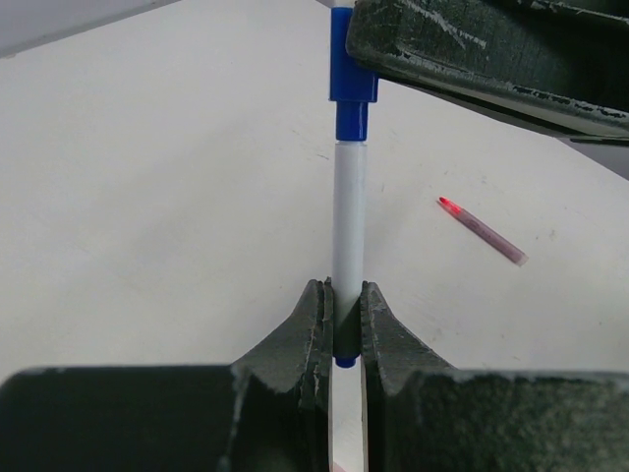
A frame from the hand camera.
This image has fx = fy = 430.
Prompt: So how far is the spot at <363, 92> from the spot at <324, 70> (inches)? Number only.
Response: 17.5

Prompt: Please give distance of the spot at <349, 50> from the spot at <392, 342>. Answer in inches. Number only.
Response: 3.0

Prompt: Find out if the spot at <392, 342> is farther than 7.3 in from the camera
Write 1 for yes and 0 for no.
Response: 0

Prompt: When you look at this picture and think about how far things are from the camera, which would you say is nearer, the spot at <349, 50> or the spot at <346, 239>?
Response: spot at <349, 50>

